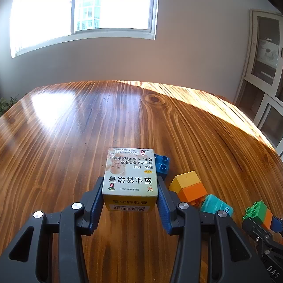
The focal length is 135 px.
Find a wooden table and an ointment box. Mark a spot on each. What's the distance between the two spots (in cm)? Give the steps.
Wooden table: pixel (64, 141), depth ≈ 23.6 cm
Ointment box: pixel (130, 174), depth ≈ 10.7 cm
Offset in the image plane ≈ 12.6 cm
Depth offset = 23.6 - 10.7 = 12.9 cm
Total distance = sqrt(offset in the image plane^2 + depth offset^2) = sqrt(12.6^2 + 12.9^2) = 18.0 cm
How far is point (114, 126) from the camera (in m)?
0.277
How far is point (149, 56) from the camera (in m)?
0.870
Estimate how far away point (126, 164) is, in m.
0.115
